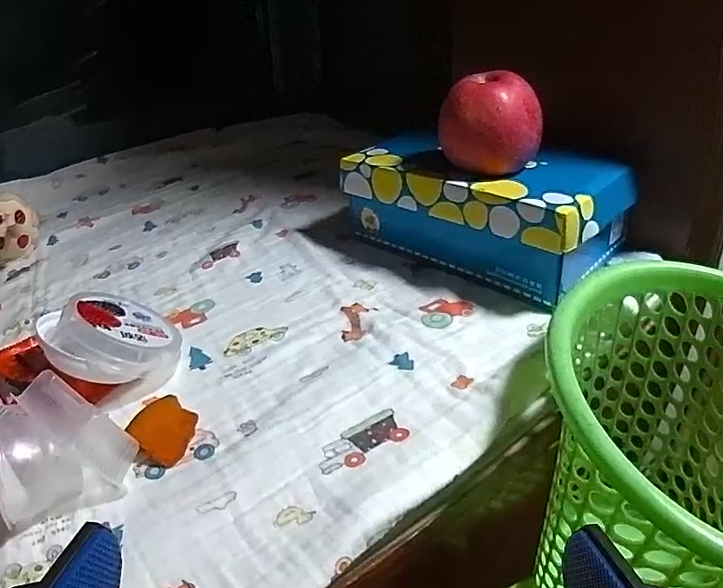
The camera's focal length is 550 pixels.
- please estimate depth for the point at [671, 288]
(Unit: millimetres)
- Its depth is about 365 mm.
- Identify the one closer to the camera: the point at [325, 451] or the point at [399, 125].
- It looks like the point at [325, 451] is nearer.
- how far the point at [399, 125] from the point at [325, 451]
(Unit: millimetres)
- Just about 677 mm.
